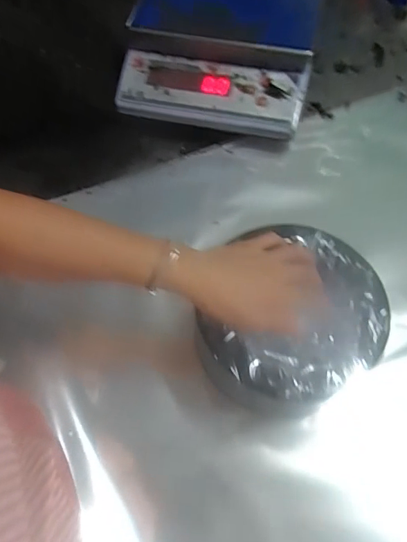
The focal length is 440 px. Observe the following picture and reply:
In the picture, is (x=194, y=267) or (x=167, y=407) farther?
(x=167, y=407)

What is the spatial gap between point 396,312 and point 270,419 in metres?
0.217

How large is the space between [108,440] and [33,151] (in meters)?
0.447

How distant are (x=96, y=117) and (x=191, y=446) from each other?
0.484 meters

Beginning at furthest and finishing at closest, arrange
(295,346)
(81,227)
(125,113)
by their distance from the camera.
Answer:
(125,113), (295,346), (81,227)

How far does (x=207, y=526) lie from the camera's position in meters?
0.487

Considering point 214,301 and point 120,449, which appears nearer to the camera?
point 214,301

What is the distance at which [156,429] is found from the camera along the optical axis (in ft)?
1.677

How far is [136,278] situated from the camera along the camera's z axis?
16.32 inches

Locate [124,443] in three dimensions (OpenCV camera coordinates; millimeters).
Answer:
(-93, 202, 509)

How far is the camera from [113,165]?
70.9cm

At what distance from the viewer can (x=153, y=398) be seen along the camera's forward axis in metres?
0.513

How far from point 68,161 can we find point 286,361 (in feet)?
1.528

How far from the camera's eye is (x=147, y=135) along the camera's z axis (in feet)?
2.306

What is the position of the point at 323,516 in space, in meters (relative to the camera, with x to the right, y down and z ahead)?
(0.128, 0.264, 0.470)

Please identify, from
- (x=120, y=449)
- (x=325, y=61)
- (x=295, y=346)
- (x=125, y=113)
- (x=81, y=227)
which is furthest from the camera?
(x=325, y=61)

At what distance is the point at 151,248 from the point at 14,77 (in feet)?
1.257

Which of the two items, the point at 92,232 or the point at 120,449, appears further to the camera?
the point at 120,449

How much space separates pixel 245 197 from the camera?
0.650 meters

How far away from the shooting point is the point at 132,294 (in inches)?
19.38

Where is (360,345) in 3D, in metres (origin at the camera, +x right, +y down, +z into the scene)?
(0.156, 0.075, 0.445)

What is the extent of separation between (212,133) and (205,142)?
0.053 feet

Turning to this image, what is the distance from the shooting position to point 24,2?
24.62 inches
